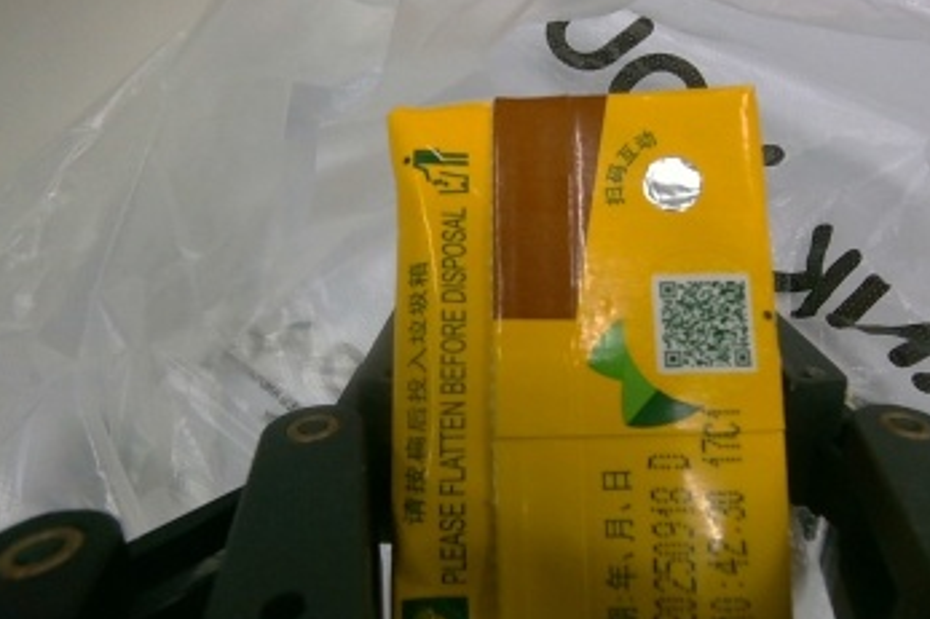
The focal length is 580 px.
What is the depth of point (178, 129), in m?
0.13
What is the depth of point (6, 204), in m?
0.11
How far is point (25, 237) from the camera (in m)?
0.11
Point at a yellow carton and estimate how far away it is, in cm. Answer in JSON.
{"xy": [609, 513], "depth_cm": 4.8}
